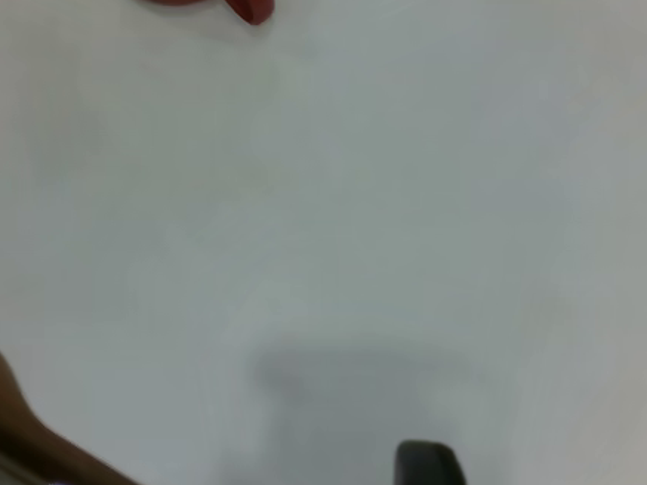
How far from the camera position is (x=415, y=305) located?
1.809 ft

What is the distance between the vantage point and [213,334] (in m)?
0.537

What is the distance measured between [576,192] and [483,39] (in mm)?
112

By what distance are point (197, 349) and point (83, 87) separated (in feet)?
0.572

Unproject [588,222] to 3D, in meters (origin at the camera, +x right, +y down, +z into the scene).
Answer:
(0.162, -0.012, 0.567)

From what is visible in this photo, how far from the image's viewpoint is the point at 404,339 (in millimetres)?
548

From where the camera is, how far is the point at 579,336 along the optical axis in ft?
1.834

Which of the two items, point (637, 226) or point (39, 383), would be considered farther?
point (637, 226)

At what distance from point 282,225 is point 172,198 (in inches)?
2.70

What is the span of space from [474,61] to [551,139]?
68 millimetres

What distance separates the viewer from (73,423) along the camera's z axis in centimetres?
52.4

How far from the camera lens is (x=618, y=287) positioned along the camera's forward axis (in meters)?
0.565

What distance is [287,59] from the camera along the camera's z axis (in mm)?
560

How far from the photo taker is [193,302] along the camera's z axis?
1.766 ft

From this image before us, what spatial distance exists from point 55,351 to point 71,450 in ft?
0.194

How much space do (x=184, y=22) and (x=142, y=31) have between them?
26mm

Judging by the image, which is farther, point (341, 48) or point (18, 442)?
point (341, 48)

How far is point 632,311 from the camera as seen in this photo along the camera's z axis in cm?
56.4

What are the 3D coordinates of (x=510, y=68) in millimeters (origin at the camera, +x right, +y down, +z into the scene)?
(116, -108, 573)

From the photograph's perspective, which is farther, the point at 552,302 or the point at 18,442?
the point at 552,302

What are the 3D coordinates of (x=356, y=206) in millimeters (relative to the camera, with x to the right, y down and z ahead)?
(20, -22, 554)
